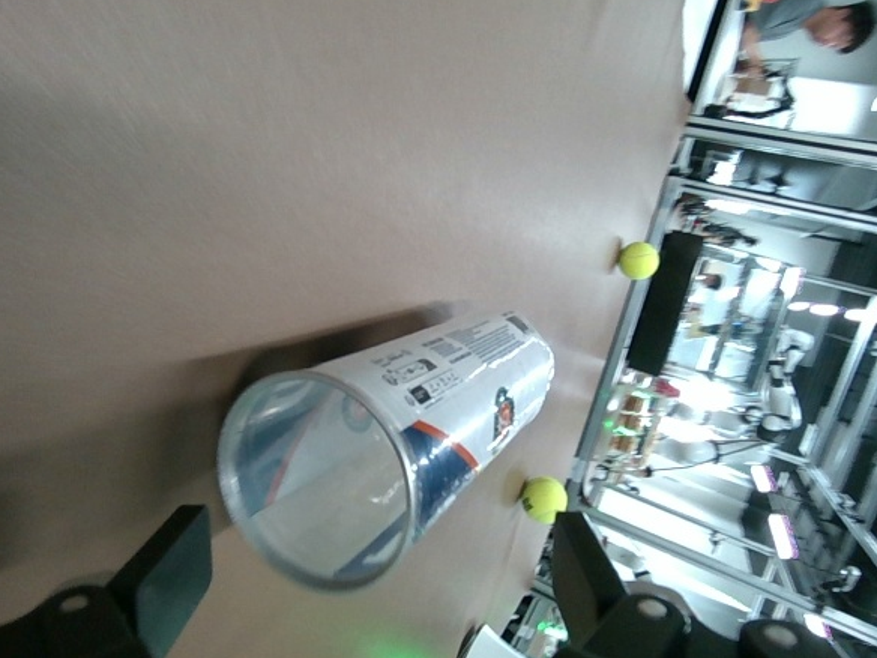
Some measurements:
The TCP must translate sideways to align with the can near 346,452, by 2 cm left.
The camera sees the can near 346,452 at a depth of 22 cm.
